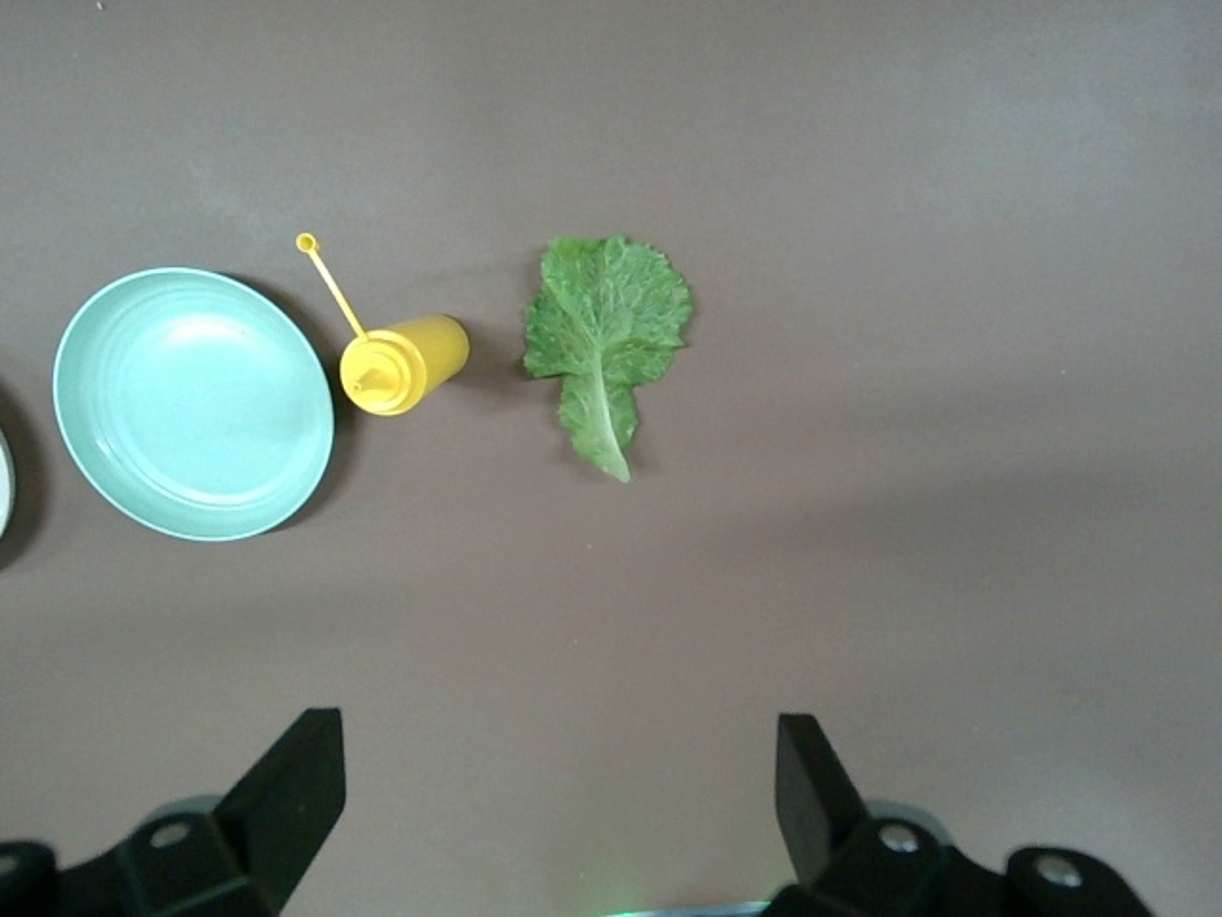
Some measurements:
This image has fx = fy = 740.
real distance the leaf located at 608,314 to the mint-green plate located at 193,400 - 31.4cm
